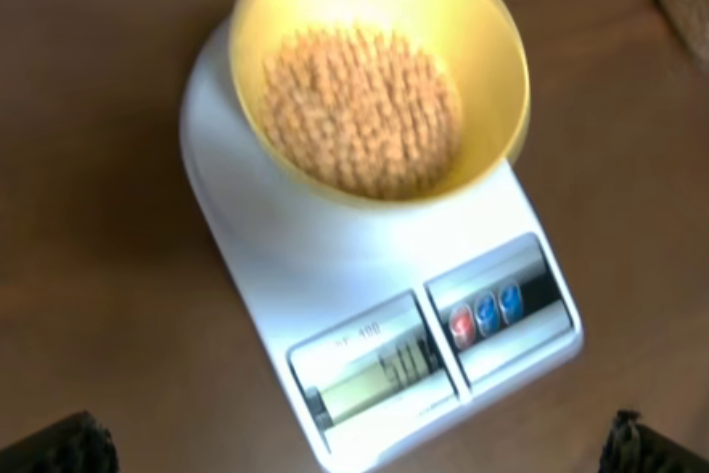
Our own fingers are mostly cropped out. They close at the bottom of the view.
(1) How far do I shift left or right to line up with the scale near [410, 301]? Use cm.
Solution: Right by 2.3 centimetres.
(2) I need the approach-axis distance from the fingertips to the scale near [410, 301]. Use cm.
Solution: ~14.6 centimetres.
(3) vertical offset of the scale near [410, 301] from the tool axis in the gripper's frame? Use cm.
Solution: Down by 5.2 centimetres.
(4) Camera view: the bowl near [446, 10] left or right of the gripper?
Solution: Right.
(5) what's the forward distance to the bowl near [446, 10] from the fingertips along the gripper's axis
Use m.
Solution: ~0.187 metres.
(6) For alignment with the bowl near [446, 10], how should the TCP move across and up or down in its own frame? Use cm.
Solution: Right by 3.7 centimetres, up by 7.3 centimetres.
